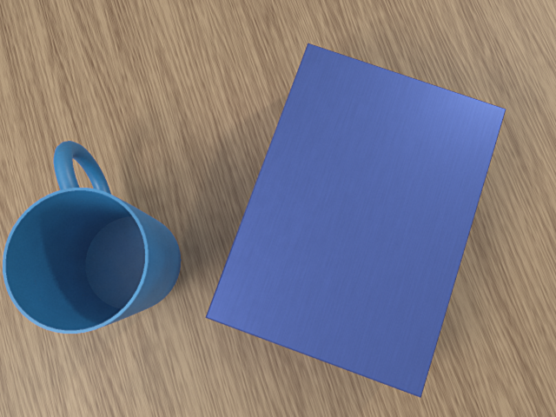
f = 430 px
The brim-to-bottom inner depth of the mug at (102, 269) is 9cm.
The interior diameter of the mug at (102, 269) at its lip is 7cm.
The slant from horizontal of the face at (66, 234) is 88°.
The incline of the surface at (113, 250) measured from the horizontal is 0°.
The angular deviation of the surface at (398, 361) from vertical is 90°.
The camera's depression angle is 82°.
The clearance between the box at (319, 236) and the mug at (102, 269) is 3cm.
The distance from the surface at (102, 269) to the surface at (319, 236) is 16cm.
